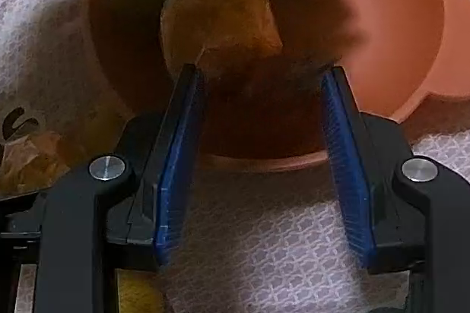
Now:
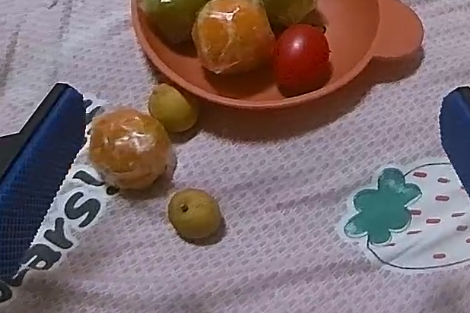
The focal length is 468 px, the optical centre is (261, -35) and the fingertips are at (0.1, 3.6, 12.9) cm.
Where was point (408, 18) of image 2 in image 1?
out of view
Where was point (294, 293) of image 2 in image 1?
out of view
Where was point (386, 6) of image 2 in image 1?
[455, 8]
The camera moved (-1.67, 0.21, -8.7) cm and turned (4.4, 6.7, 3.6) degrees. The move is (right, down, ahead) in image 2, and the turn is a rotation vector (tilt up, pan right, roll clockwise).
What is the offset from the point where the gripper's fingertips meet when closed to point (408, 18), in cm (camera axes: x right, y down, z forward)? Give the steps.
In image 1: out of view, so can't triangulate
Depth ~ 23.9 cm
Right of the camera ~ 7.8 cm
Down from the camera ~ 2.8 cm
From the fingertips = (right, down, depth) - fingertips = (7.8, 2.8, 23.9) - (0.1, 3.6, 12.9) = (7.7, -0.8, 11.0) cm
Between the fingers? no
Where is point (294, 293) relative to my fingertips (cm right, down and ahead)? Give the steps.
In image 1: out of view, so can't triangulate
Depth ~ 15.2 cm
Right of the camera ~ 1.3 cm
Down from the camera ~ 13.0 cm
From the fingertips = (right, down, depth) - fingertips = (1.3, 13.0, 15.2) - (0.1, 3.6, 12.9) = (1.2, 9.4, 2.3) cm
Between the fingers? no
